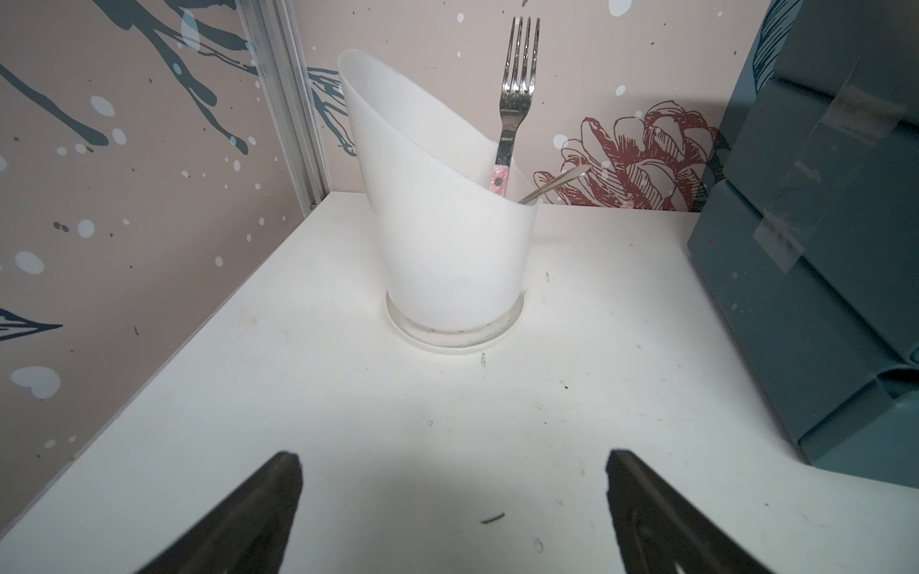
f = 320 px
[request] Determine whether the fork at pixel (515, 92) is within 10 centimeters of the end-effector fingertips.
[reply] No
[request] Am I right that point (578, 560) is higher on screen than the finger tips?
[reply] No
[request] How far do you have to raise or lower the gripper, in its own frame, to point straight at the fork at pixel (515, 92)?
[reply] Up 9.6 centimeters
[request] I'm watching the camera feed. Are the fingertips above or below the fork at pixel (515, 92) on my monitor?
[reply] Below
